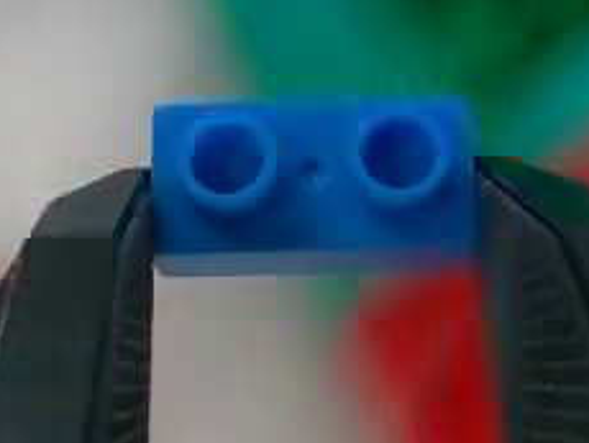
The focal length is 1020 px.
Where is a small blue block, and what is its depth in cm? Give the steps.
Location: (262, 185)
Edge pixels: (312, 104), (314, 273)
Apparent size = √((314 - 312)² + (273 - 104)²) = 169 px
Actual size ≈ 1.7 cm
Distance from the camera = focal length · actual size / apparent size = 1020 · 1.7 / 169 = 10.3 cm
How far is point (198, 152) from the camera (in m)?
0.099
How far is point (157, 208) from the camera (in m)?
0.098
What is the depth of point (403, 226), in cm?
9.7
